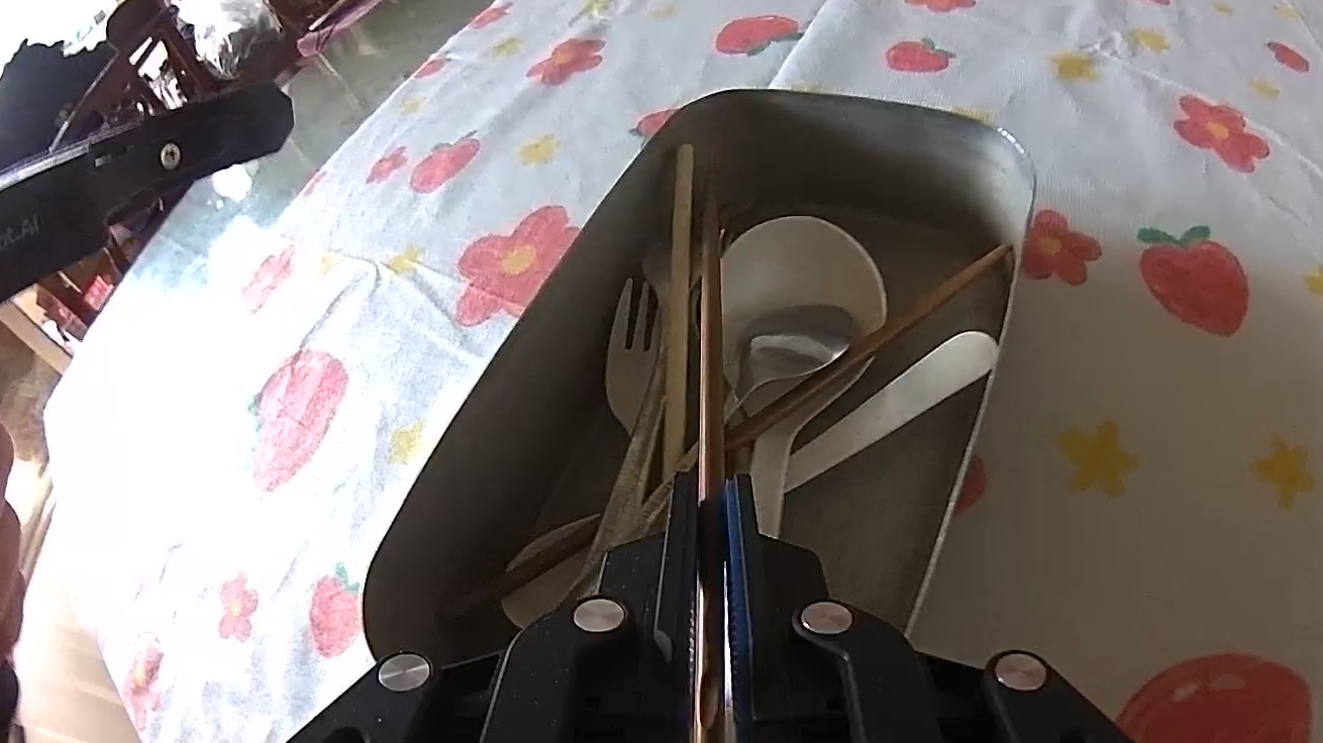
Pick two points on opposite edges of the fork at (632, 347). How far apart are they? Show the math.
Physical size ≈ 4.6 cm
Opposite edges: (620, 423), (644, 281)
Apparent size = √((644 − 620)² + (423 − 281)²) = 144 px
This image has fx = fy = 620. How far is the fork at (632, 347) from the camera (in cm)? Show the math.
Depth = focal length × physical size / apparent size = 620 × 4.6 / 144 = 19.8 cm
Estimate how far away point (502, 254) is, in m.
0.271
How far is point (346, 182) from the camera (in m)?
0.368
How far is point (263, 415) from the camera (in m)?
0.257
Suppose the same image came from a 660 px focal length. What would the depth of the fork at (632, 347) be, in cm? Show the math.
Depth = focal length × physical size / apparent size = 660 × 4.6 / 144 = 21.1 cm
